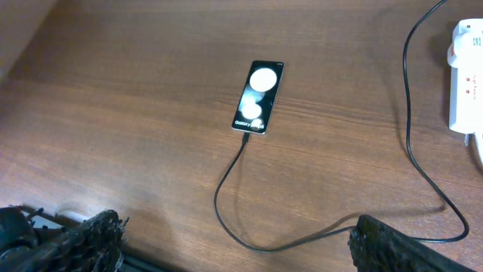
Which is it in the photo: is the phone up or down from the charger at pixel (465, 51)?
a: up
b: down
b
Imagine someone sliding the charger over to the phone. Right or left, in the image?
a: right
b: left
b
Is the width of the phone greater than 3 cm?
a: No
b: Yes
b
